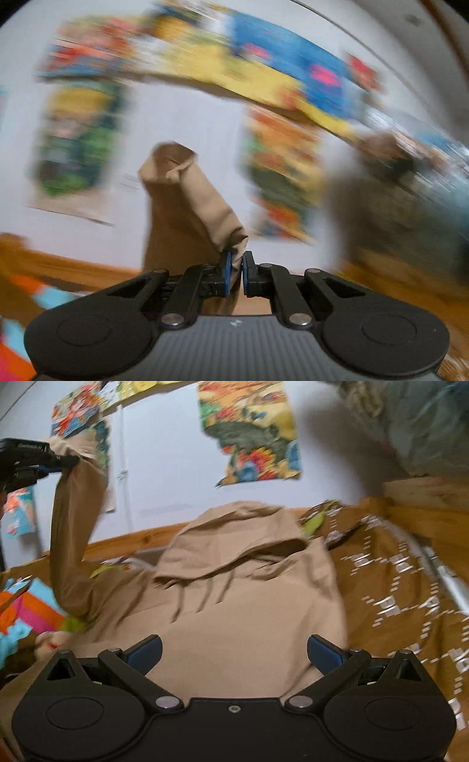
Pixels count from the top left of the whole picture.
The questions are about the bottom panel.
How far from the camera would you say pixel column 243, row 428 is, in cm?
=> 54.8 centimeters, roughly.
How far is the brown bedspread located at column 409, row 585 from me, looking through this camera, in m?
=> 0.249 meters or so.
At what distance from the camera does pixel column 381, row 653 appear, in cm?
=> About 20.4 centimeters.
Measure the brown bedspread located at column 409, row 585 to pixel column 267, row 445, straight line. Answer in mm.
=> approx 503 millimeters
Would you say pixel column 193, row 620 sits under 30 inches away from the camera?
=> yes
